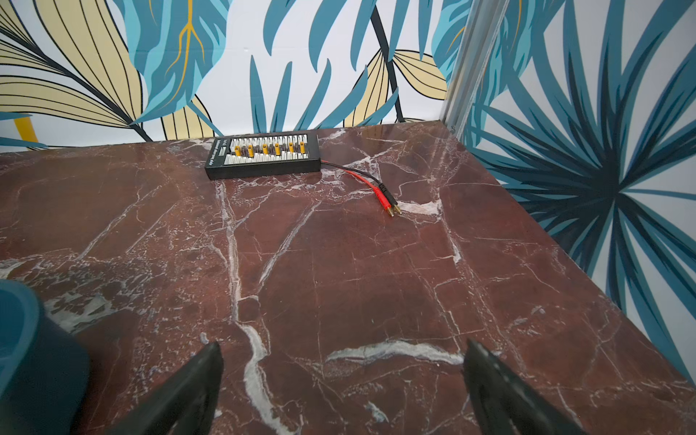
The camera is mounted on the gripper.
Prompt: camera to point x=57, y=109 distance pls
A rough figure will do. Tell me briefly.
Response: Point x=57, y=109 has a depth from the camera of 14 inches.

Prompt: ok so point x=106, y=66 and point x=578, y=93, which one is further away from the camera in this shot
Tell me briefly.
Response: Of point x=106, y=66 and point x=578, y=93, the more remote from the camera is point x=106, y=66.

Prompt: Determine whether point x=608, y=307 or point x=70, y=212 is closer to the camera. Tell me briefly.
Response: Depth-wise, of point x=608, y=307 and point x=70, y=212, the nearer is point x=608, y=307.

Prompt: distance from camera to point x=183, y=232? A rough figure will do. Tell me briefly.
Response: The estimated depth of point x=183, y=232 from the camera is 10 inches.

Prompt: depth of point x=287, y=217
A rough figure will do. Tell me briefly.
Response: The distance between the lens and point x=287, y=217 is 11 inches.

Prompt: Tell me how far it is between point x=608, y=307 and point x=106, y=66. A rough figure will do. Tell me briefly.
Response: The distance from point x=608, y=307 to point x=106, y=66 is 25 inches.

